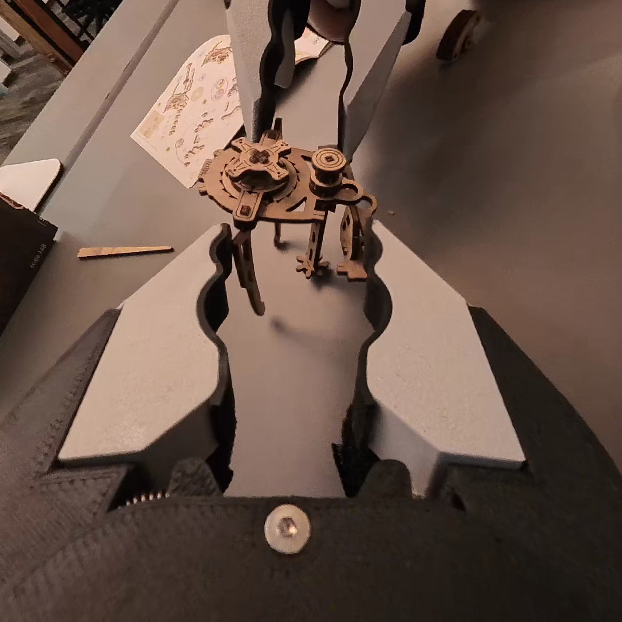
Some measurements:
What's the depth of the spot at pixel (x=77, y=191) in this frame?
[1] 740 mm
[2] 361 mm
2
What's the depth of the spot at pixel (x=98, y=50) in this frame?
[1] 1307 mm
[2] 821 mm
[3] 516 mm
3
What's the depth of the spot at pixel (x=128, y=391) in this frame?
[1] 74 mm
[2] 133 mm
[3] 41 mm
1
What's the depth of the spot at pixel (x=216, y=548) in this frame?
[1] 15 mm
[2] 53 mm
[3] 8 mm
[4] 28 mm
2
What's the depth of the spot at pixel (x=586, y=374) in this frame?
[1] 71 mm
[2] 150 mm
2
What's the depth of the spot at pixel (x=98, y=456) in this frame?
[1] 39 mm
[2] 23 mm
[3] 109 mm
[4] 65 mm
4
